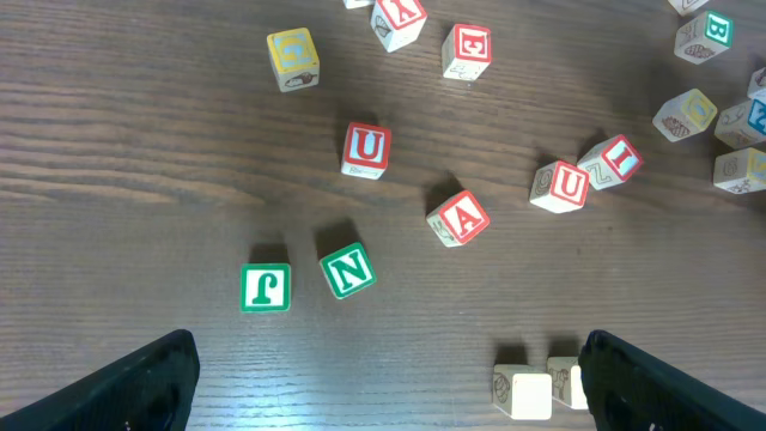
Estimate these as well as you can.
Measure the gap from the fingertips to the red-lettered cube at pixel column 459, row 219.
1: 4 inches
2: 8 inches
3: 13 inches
2
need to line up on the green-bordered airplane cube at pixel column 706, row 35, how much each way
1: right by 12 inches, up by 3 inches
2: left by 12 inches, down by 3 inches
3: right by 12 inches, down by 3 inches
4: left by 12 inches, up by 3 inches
1
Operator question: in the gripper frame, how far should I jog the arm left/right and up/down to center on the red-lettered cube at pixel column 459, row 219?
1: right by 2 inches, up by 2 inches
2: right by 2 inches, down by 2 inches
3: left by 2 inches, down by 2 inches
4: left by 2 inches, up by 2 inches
2
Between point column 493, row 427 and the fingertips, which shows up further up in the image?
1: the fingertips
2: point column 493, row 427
1
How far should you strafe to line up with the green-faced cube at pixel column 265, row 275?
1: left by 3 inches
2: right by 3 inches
1
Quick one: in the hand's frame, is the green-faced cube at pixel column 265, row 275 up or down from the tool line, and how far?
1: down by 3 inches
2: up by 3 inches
1
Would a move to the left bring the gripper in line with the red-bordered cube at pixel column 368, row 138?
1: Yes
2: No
1
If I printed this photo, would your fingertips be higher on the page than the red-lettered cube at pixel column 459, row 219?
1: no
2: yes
1
